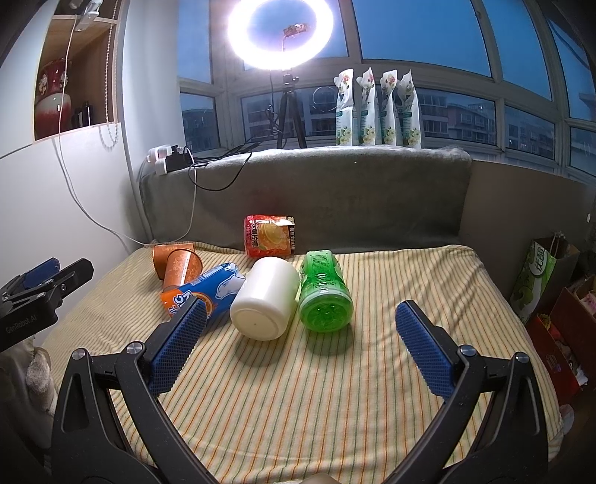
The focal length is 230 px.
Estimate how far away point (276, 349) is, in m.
0.248
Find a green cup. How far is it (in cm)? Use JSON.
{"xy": [323, 292], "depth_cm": 24.7}
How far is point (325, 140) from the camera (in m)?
1.149
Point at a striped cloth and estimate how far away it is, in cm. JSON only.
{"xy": [335, 390], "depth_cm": 18.9}
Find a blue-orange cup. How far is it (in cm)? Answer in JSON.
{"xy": [208, 292], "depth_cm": 28.1}
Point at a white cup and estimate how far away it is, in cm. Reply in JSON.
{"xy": [266, 303], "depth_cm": 23.9}
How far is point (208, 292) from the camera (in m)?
0.281
